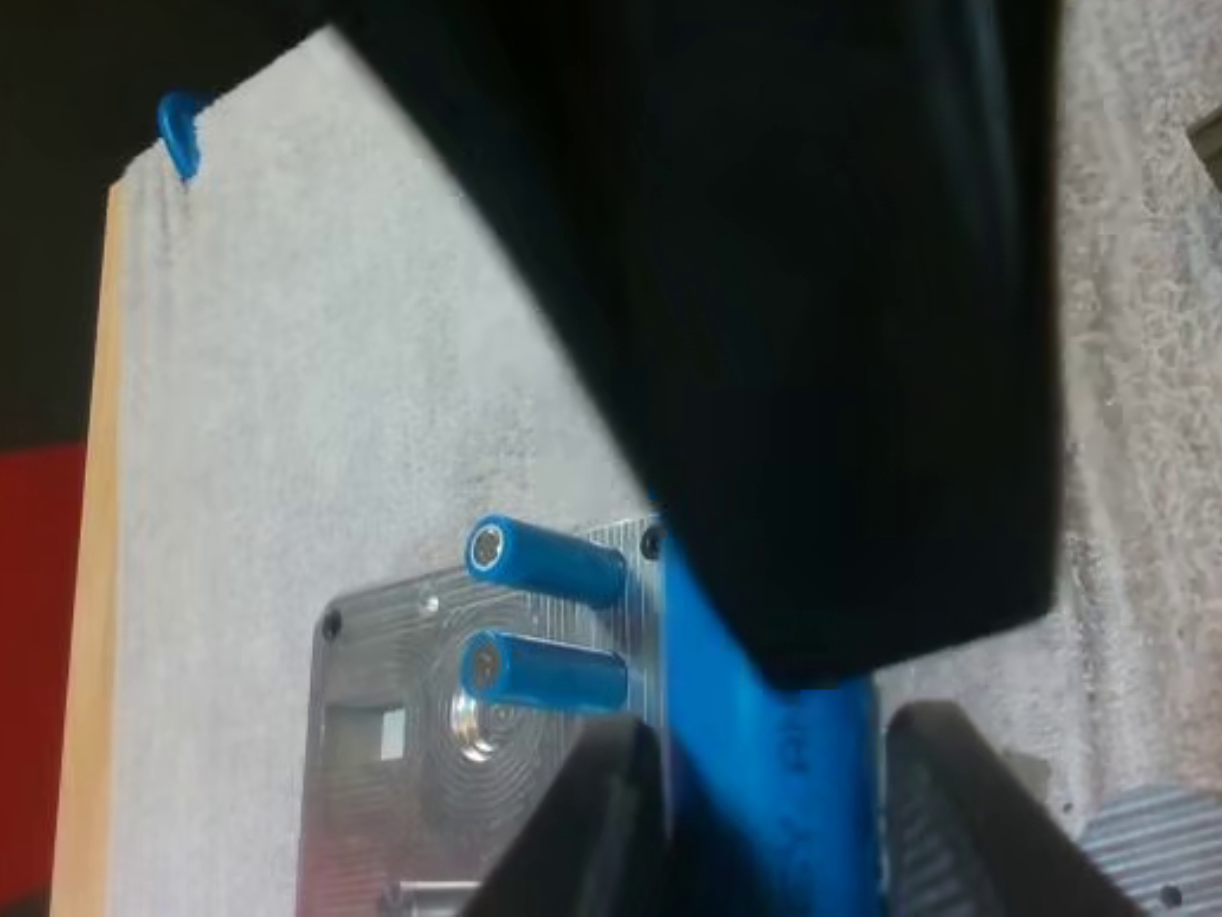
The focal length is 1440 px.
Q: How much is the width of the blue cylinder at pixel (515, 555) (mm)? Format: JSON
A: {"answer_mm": 16}
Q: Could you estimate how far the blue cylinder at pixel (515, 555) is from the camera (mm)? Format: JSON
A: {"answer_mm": 380}
